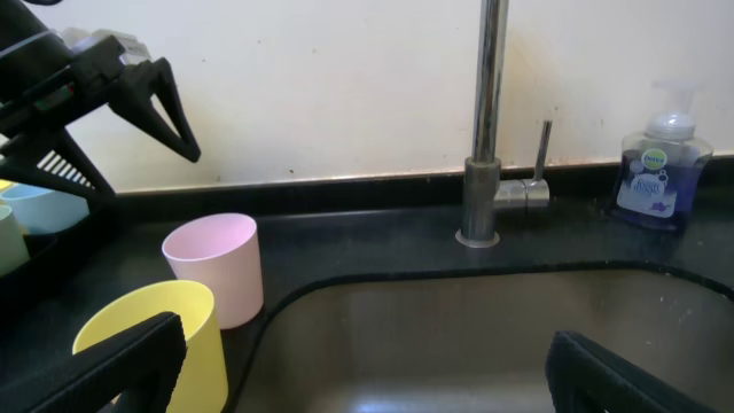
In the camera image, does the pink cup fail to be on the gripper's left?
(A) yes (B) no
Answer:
(B)
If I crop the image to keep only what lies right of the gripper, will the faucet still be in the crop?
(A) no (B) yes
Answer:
(B)
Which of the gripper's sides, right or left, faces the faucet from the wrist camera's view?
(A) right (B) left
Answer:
(A)
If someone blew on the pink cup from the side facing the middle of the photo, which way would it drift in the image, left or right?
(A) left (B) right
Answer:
(A)
